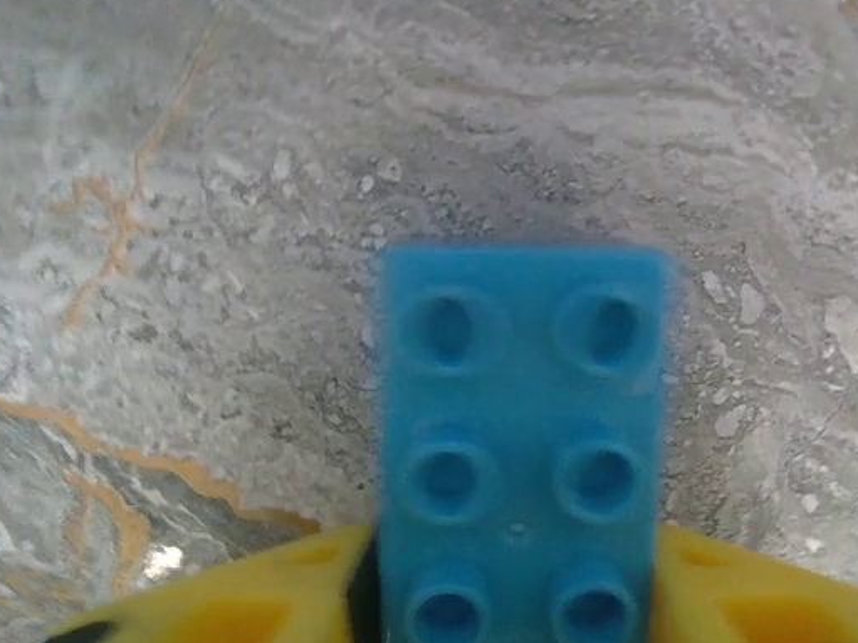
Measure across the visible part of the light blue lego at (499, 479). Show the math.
True size ≈ 3.1 cm
Opposite edges: (381, 479), (657, 479)
Size in pixels = 657 - 381 = 276 px
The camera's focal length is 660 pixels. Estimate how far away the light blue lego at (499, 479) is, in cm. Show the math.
Depth = focal length * true size / size in pixels = 660 * 3.1 / 276 = 7.4 cm
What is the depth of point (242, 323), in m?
0.088
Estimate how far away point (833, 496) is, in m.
0.097
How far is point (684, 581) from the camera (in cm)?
7.1
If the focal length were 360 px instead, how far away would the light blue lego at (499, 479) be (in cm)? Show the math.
Depth = focal length * true size / size in pixels = 360 * 3.1 / 276 = 4.0 cm
